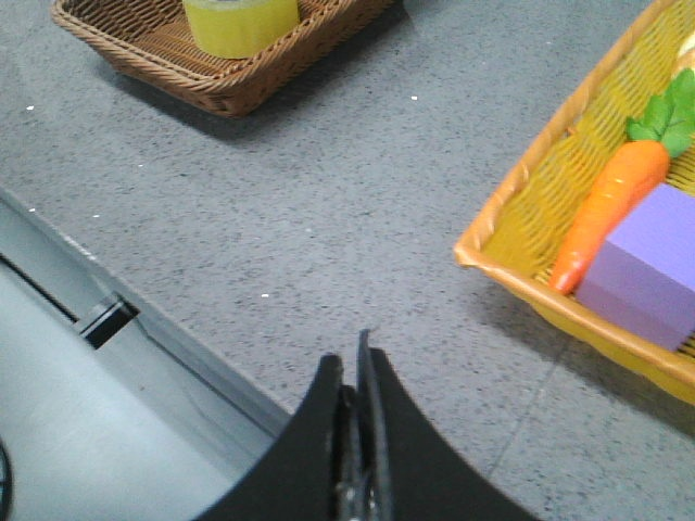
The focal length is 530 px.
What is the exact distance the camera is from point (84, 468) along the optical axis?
1178mm

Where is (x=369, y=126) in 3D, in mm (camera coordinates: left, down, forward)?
(-22, -106, 466)

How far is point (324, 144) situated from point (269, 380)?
216 mm

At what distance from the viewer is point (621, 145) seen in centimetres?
37.8

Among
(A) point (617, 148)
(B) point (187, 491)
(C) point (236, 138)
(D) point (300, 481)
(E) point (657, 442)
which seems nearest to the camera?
(D) point (300, 481)

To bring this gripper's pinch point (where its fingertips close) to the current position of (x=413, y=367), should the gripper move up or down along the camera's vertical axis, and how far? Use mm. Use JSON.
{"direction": "down", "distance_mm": 40}

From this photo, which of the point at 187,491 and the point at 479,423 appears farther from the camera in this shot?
the point at 187,491

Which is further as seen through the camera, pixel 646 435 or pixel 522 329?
pixel 522 329

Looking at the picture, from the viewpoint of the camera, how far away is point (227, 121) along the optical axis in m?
0.484

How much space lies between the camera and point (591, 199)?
355 mm

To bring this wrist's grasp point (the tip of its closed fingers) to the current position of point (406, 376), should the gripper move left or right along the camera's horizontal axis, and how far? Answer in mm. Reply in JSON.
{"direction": "right", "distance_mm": 34}

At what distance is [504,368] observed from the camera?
1.044 ft

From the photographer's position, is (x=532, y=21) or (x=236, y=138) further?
(x=532, y=21)

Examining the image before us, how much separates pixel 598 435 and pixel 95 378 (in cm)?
128.3

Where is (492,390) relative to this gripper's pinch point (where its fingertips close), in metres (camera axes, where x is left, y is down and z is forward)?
(-0.083, 0.050, 0.194)

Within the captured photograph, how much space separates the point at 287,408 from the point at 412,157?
22.8 centimetres

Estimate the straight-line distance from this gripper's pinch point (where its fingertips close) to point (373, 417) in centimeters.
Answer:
3.1

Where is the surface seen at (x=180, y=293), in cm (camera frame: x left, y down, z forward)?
(11.2, 3.1, 36.9)

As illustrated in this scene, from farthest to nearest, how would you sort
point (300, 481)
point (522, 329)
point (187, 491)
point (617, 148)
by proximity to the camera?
point (187, 491) > point (617, 148) > point (522, 329) > point (300, 481)

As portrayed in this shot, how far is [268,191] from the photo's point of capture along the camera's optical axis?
425mm

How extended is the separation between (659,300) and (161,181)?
14.25 inches

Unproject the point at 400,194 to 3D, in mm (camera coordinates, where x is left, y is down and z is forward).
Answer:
(-43, -41, 413)

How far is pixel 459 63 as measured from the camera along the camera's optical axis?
0.517m

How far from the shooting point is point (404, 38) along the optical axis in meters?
0.548

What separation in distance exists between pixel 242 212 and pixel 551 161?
0.224 meters

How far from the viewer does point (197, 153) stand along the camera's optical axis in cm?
45.9

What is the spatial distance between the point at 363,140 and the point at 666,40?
253mm
